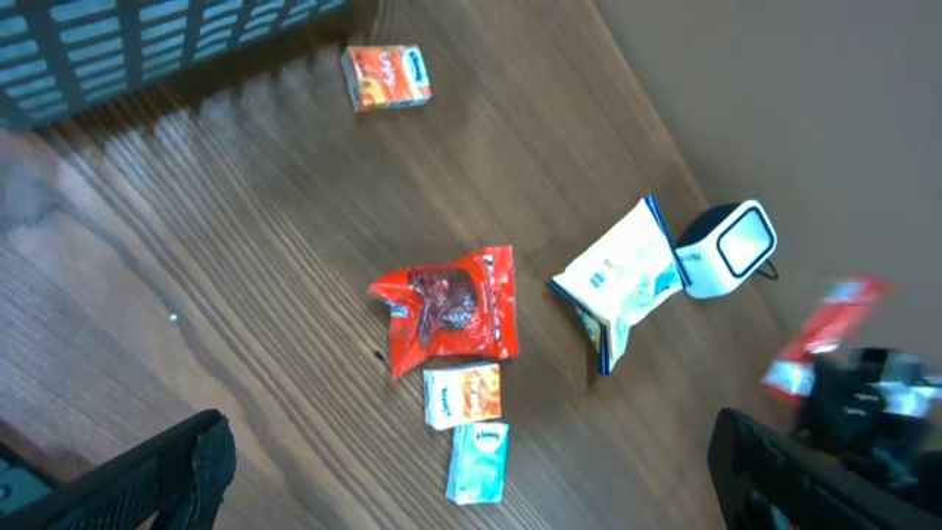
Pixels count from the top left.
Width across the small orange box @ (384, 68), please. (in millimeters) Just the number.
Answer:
74
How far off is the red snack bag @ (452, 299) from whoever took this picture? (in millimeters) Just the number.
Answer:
426
